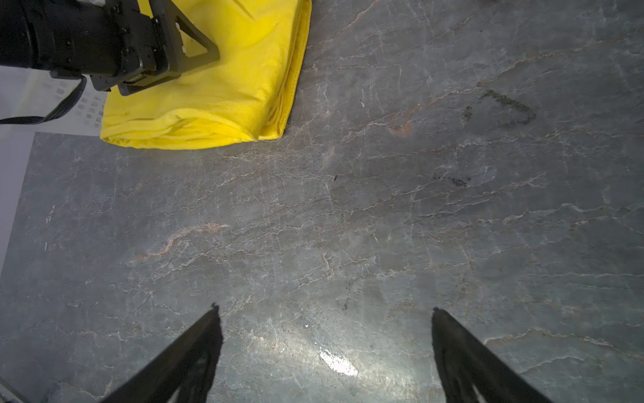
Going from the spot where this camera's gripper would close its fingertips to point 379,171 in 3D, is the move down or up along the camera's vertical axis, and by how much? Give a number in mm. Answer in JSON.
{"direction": "up", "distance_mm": 71}

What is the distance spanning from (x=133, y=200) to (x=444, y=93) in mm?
432

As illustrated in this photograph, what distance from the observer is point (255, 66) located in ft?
0.773

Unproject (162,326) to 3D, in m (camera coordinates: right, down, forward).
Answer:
(-0.206, 0.157, 0.286)

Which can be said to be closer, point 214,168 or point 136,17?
point 136,17

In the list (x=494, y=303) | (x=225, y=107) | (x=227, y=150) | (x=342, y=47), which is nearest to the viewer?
(x=494, y=303)

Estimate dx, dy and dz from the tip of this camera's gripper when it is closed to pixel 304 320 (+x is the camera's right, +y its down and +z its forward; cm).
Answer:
(-1.9, 6.4, 12.5)

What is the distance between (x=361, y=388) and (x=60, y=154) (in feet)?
2.152

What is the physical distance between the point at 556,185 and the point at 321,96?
0.705 feet

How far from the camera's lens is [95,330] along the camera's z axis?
33.3cm

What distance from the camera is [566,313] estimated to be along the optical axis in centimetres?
15.5

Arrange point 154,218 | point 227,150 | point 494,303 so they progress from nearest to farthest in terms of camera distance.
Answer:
point 494,303, point 227,150, point 154,218

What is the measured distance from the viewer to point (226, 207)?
0.275m

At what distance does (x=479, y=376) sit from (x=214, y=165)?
0.307 meters

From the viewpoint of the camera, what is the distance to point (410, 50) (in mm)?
220

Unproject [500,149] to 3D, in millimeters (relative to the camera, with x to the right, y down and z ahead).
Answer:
(141, -33, 182)

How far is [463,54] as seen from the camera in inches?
7.97

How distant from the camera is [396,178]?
0.682 ft

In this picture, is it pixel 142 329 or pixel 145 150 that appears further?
pixel 145 150

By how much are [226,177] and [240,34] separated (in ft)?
0.507

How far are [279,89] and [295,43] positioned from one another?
0.055m

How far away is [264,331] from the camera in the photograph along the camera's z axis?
9.19 inches

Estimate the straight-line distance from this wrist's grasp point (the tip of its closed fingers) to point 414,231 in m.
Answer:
0.130

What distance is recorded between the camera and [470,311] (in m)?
0.174

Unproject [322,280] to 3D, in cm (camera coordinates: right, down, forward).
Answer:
(-0.2, 7.8, 21.9)

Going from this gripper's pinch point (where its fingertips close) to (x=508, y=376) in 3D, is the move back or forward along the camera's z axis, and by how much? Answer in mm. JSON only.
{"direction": "back", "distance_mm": 33}

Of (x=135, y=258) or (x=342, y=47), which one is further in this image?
(x=135, y=258)
